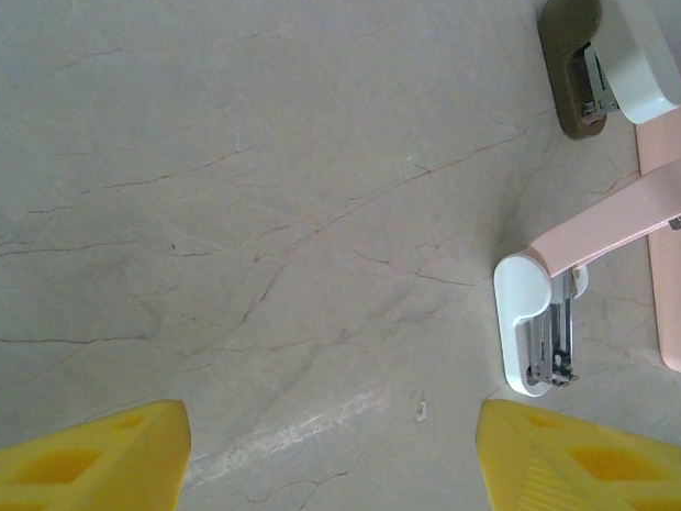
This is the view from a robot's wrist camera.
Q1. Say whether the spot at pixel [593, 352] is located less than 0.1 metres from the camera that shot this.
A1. No

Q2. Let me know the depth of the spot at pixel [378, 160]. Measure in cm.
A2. About 15.5 centimetres

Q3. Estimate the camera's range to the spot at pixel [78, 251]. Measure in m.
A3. About 0.109 metres

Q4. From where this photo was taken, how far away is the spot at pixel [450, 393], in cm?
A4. About 17.5 centimetres

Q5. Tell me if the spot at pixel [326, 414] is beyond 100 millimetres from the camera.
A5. Yes

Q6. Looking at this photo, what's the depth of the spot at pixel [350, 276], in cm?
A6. About 15.0 centimetres

